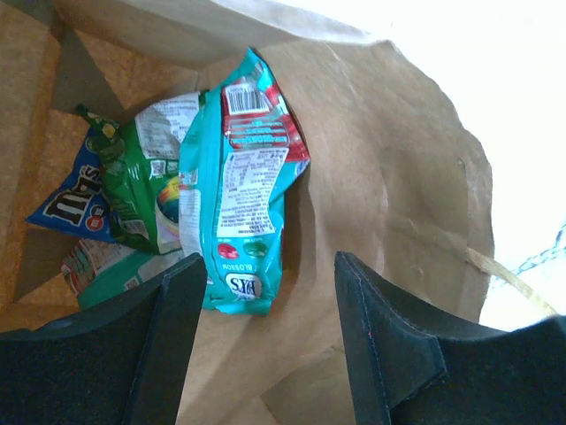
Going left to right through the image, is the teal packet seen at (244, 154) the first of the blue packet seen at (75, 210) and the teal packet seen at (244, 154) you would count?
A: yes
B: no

B

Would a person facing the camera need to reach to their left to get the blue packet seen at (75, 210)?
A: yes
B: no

B

